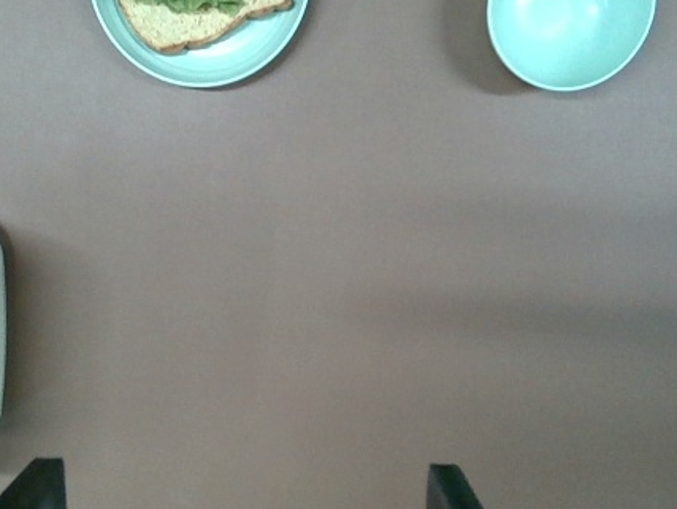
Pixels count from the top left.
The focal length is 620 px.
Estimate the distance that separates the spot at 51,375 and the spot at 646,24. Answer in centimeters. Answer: Estimated: 64.9 cm.
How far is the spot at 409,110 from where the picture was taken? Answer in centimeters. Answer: Maybe 58.8 cm.
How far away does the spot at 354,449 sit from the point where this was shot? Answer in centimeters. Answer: I'd estimate 65.4 cm.
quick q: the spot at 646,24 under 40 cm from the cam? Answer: No
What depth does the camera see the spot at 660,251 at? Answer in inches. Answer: It's 24.5 in away.
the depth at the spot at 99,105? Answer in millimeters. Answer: It's 575 mm away.
